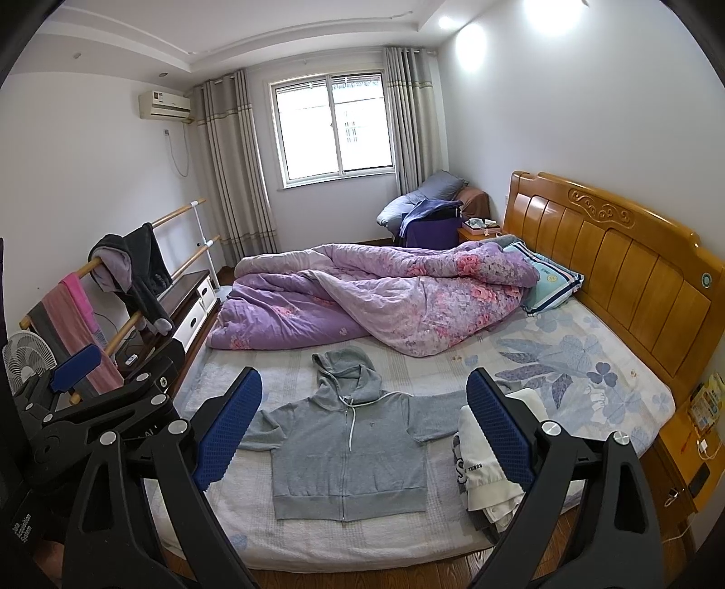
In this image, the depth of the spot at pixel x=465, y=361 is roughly 1.041 meters.
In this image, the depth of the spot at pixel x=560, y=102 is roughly 1.070 meters.
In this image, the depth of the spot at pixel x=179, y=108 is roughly 2.052 meters.
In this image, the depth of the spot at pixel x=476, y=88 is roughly 1.954 meters.
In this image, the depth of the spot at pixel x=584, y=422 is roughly 0.645 meters.
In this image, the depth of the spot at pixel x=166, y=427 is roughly 0.082 meters.
